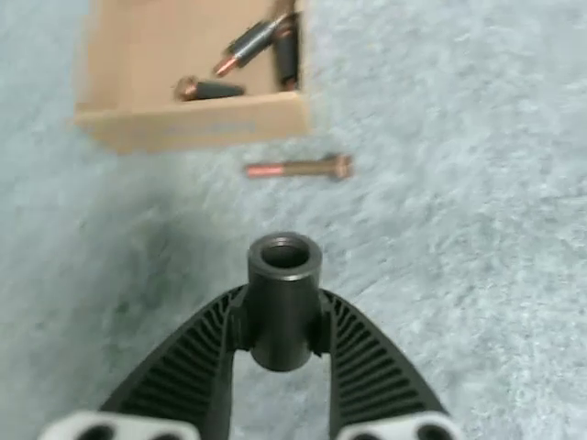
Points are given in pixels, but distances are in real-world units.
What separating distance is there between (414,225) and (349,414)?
19.9 cm

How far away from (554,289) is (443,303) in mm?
63

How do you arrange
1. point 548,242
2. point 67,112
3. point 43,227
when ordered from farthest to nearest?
point 67,112
point 43,227
point 548,242

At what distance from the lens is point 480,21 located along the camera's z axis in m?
0.304

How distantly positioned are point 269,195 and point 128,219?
10.4cm

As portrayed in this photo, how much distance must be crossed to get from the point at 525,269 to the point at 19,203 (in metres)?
0.358

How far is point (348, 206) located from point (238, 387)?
0.437 feet

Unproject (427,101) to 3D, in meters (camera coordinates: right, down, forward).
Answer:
(0.087, -0.084, 0.291)

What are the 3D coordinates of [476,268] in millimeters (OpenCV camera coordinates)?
(105, 29, 252)

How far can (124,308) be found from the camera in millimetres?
280

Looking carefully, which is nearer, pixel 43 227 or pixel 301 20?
pixel 301 20

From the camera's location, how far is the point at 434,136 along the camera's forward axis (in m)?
0.283

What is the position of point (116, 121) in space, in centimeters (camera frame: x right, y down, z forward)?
(-12.0, -6.4, 26.8)

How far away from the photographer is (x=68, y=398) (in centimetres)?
26.7

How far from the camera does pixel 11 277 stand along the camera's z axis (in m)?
0.299

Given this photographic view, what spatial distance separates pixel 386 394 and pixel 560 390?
19.9cm

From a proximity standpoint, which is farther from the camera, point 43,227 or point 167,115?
point 43,227

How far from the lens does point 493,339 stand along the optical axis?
0.787 feet

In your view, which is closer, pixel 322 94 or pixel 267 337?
pixel 267 337

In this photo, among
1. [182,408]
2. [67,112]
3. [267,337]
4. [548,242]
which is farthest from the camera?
[67,112]

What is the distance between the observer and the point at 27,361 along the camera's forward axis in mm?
279

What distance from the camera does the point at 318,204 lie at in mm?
281

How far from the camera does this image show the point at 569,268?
0.802 feet
